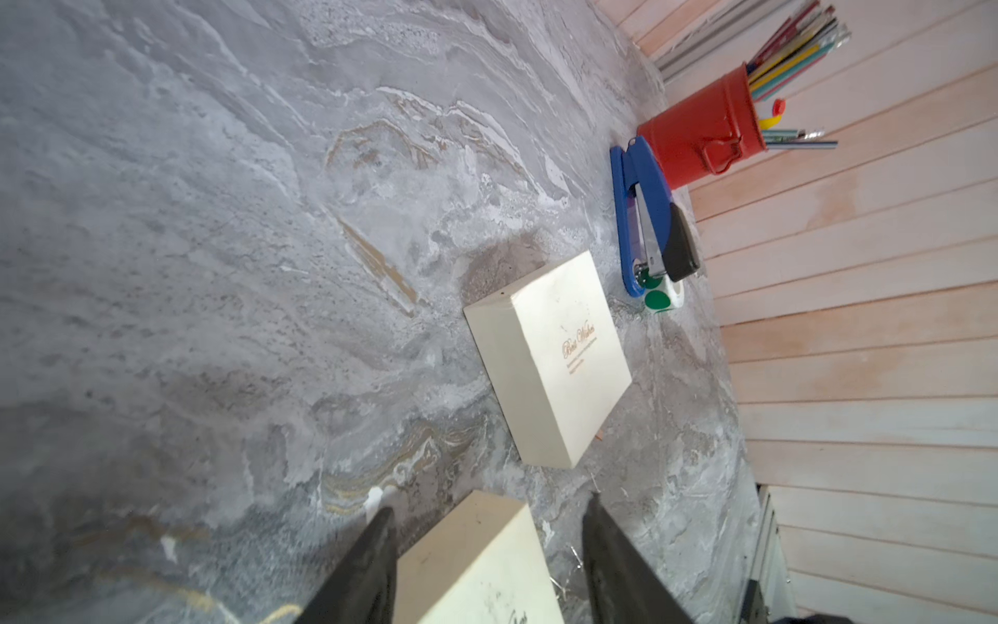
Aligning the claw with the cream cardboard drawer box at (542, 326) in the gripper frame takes 2.7 cm right and 0.3 cm up.
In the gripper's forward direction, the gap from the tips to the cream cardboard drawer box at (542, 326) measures 9.8 cm.
